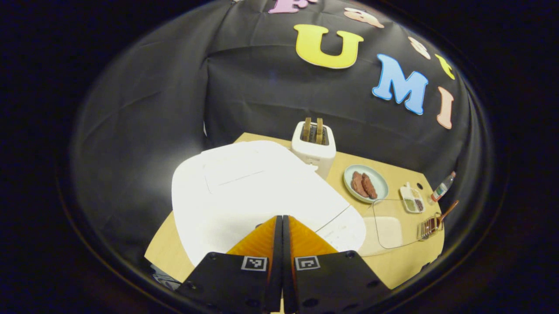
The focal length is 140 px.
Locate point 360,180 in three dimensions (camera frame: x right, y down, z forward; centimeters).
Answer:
(33.6, 10.5, 50.7)

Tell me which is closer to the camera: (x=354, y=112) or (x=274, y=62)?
(x=274, y=62)

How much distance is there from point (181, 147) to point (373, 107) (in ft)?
3.488

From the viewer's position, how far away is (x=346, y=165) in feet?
2.046

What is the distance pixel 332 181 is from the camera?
0.527 metres

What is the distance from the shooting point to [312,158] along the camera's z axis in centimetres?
38.7

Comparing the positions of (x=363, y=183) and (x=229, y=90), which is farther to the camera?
(x=229, y=90)

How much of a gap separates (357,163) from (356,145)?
0.475 ft

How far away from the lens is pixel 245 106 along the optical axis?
2.359ft

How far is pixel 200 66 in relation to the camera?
52.4cm

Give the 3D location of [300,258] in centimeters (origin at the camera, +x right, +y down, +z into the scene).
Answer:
(1.2, 6.9, 6.2)

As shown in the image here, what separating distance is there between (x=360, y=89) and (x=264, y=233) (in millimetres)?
744

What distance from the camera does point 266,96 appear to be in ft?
2.166

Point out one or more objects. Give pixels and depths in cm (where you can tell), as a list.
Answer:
- wooden table (406,261)
- wire chopstick holder (430,226)
- white toaster (313,146): 40.1 cm
- white rice cooker (253,187)
- small bottle (442,187)
- blue plate (366,183): 47.8 cm

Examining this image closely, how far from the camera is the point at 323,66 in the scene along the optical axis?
1.650 ft

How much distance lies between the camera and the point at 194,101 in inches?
24.34

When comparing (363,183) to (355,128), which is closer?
(363,183)

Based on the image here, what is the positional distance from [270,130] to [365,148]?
0.573 m
